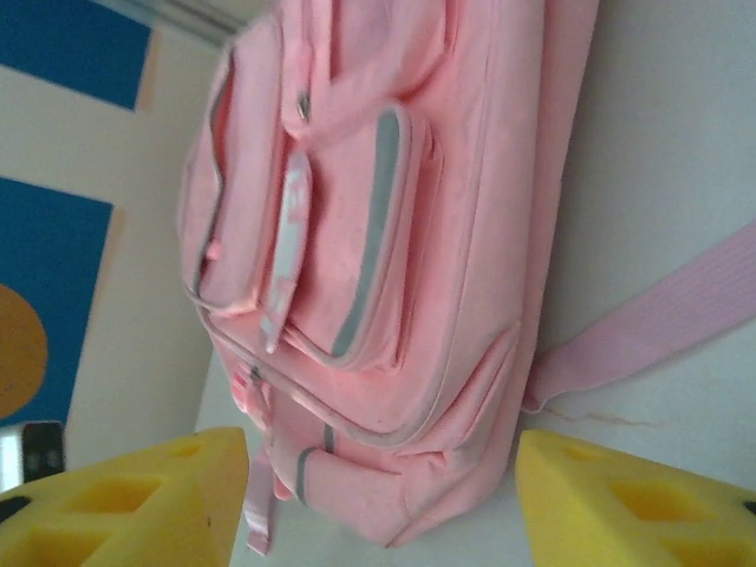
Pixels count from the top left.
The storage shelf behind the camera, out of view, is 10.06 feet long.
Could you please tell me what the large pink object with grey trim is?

It is a backpack with zipped pockets.

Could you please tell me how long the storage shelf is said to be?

10.06 feet

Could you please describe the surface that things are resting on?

It is a plain, smooth, whitish surface.

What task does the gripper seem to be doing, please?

Reaching towards or handling a bag

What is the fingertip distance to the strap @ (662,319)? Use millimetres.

The straight-line distance between the gripper tips and the strap @ (662,319) is 126 millimeters.

